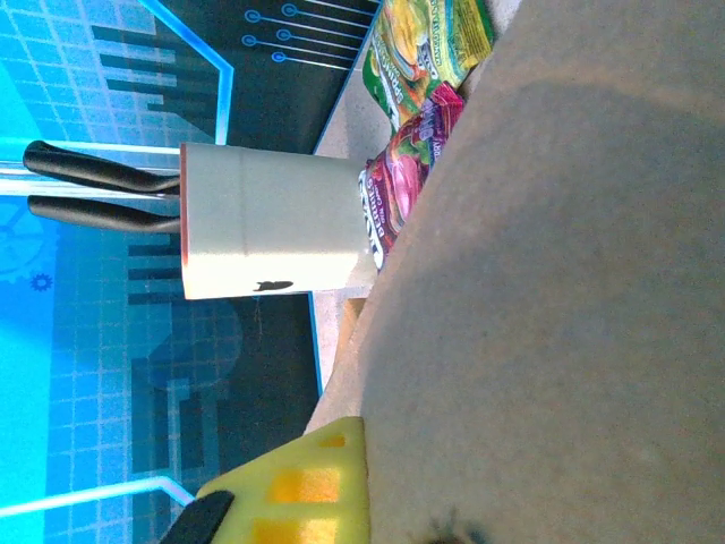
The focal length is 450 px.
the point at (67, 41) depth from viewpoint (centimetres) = 50.6
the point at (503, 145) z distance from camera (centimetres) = 6.9
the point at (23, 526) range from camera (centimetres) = 60.9
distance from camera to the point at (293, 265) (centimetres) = 41.4
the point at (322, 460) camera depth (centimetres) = 7.2
